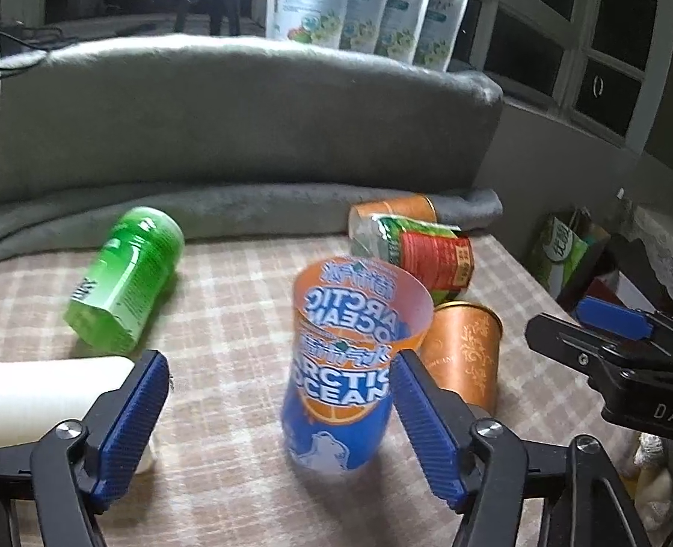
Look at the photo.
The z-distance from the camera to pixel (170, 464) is 8 in.
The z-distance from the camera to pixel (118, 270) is 9 in.
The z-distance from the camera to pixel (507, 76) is 54 in.
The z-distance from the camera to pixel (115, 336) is 9 in.
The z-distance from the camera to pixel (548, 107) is 62 in.
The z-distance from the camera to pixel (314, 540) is 7 in.
